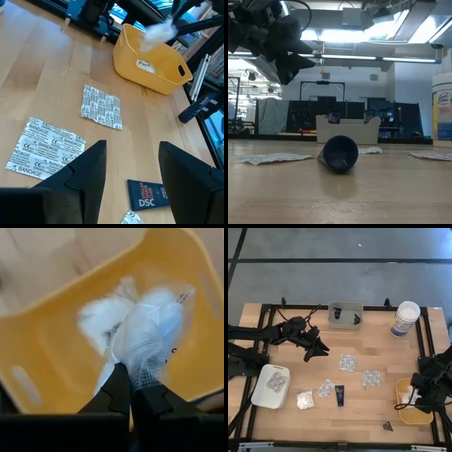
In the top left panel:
### how to center the jaws on the dark tube seen at x=148, y=194? left or right, up or down, how much
[mm] Roughly is fine.
42 mm to the right, 163 mm down

### Tell me how far into the scene the dark tube seen at x=148, y=194 sits, measured from the camera. [mm] Roughly is fine.
304 mm

